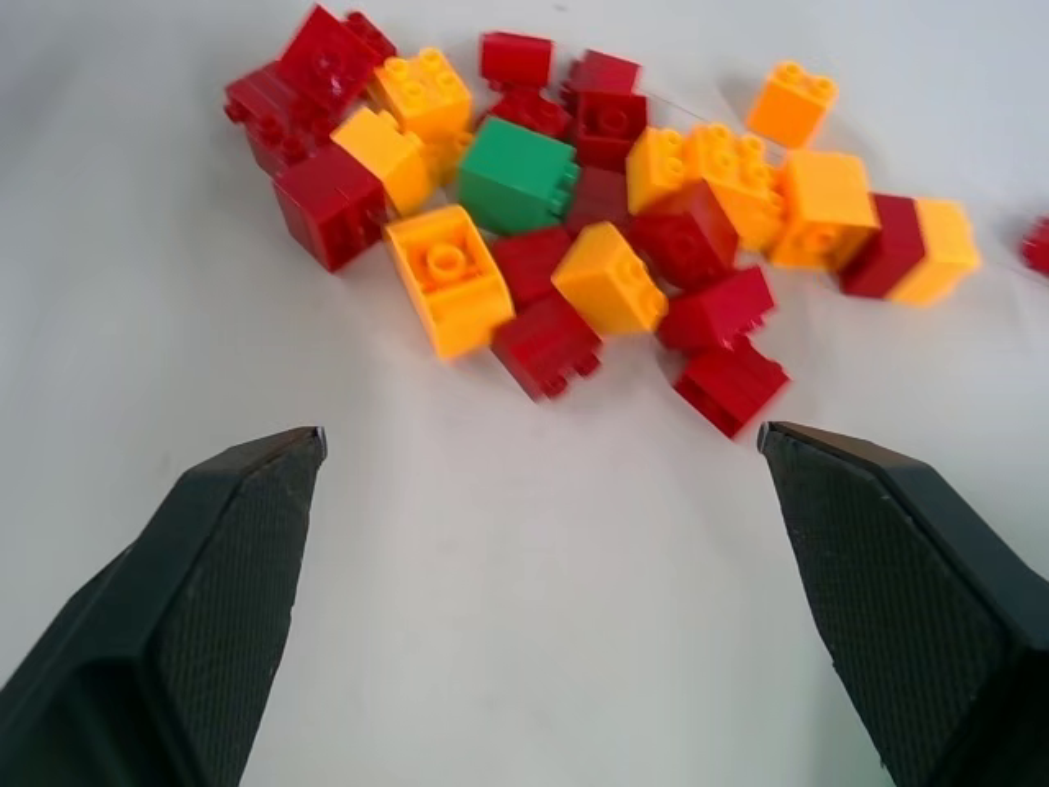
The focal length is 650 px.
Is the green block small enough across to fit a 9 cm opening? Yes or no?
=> Yes
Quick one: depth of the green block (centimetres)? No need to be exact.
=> 24 cm
